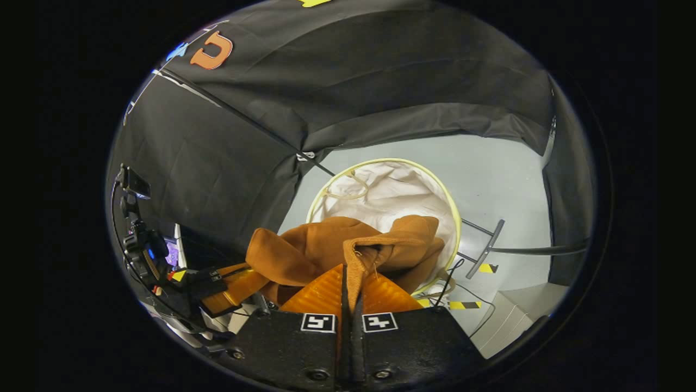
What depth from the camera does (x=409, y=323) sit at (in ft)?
0.198

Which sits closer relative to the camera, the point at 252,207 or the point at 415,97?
the point at 415,97

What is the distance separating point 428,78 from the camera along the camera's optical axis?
481 millimetres

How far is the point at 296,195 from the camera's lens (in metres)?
1.430

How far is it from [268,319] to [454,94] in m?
0.898

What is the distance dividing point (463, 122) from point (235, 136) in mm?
1281

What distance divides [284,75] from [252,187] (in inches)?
35.69

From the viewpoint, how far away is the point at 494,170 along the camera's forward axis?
560 mm

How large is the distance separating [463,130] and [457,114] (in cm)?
11.0

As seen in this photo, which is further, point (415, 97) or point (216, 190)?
point (216, 190)

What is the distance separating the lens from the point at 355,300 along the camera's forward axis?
93mm

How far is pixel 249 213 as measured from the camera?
1207mm

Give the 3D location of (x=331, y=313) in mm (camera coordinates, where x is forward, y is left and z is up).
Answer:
(79, 10, -72)

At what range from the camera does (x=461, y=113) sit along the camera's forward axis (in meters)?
0.589

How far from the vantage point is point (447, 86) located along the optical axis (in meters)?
0.489

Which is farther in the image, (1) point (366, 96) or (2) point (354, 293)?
(1) point (366, 96)

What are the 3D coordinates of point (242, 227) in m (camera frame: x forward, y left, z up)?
(1.192, 0.853, -0.245)
